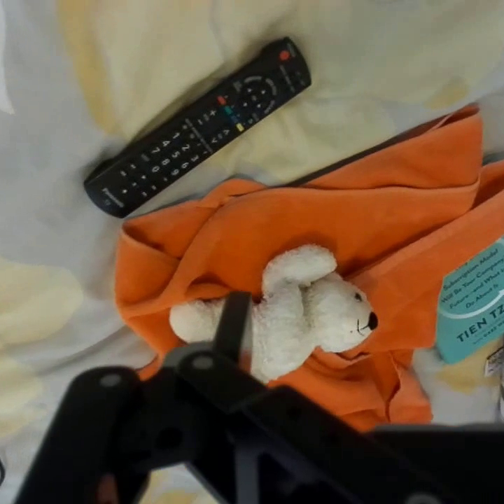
The length of the black remote located at (199, 129) is about 0.22 metres.
Of the black remote located at (199, 129) and the teal book located at (492, 294), the shallower in depth is the black remote.
The depth of the bear located at (285, 319) is 0.46 metres.
Width-wise, the black remote located at (199, 129) comes in at 0.05 metres.
In the real scene, the teal book located at (492, 294) and the black remote located at (199, 129) are separated by 0.41 metres, point to point.
